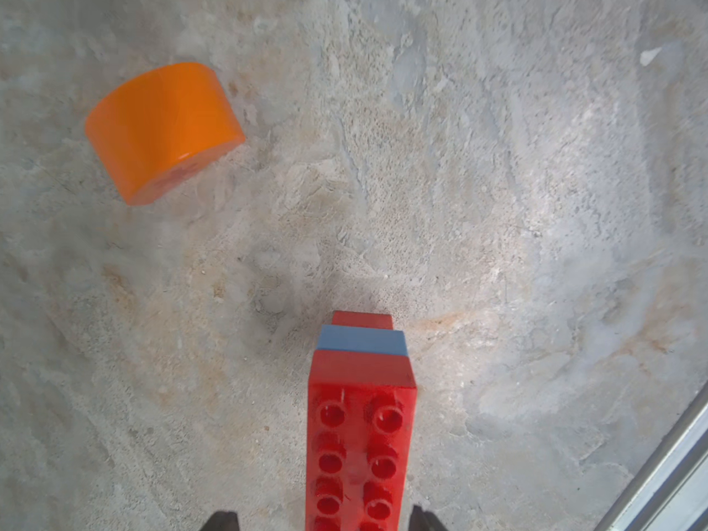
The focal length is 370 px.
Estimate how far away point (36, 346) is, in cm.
22.6
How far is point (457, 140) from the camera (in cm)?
16.2
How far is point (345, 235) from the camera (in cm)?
18.2
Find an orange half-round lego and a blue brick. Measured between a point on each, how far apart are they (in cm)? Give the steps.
Orange half-round lego: at (164, 126), depth ≈ 14.4 cm
Blue brick: at (341, 337), depth ≈ 13.3 cm
Gap across the image ≈ 10.2 cm
Depth gap = 14.4 − 13.3 = 1.1 cm
Distance = √(gap across the image² + depth gap²) = √(10.2² + 1.1²) = 10.3 cm
